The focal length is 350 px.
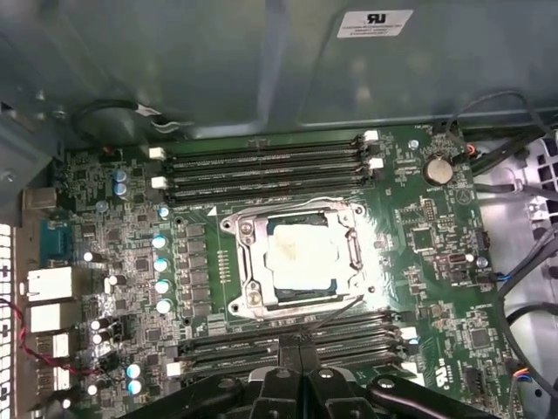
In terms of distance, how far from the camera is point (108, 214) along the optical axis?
0.23 m

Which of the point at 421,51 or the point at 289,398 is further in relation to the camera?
the point at 421,51

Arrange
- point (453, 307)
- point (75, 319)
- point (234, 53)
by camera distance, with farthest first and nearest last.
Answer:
point (453, 307), point (75, 319), point (234, 53)

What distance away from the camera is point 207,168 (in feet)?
0.79

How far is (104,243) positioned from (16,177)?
0.07 m

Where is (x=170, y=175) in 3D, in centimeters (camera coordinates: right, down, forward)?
(-7.1, -2.5, 23.0)

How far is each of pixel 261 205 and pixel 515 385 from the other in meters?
0.21

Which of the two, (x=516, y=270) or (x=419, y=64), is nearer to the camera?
(x=419, y=64)

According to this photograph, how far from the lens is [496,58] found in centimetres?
19.1

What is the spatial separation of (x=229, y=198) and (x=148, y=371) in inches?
4.80

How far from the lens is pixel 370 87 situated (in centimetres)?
20.8

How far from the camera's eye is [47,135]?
182 mm

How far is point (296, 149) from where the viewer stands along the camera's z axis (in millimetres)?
248

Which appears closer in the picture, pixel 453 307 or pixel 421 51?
pixel 421 51

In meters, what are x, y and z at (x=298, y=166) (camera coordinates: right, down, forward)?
(0.015, -0.034, 0.249)

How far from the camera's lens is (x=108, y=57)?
154 mm

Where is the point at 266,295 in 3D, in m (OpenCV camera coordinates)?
(-0.007, 0.054, 0.226)

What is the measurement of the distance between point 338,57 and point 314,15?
0.113 feet

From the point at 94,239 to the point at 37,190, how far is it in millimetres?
44

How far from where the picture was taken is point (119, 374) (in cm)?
21.4

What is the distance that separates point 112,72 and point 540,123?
29.2 centimetres

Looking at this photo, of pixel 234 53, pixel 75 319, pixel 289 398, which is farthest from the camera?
pixel 75 319

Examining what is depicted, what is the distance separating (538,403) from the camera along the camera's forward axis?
247 mm
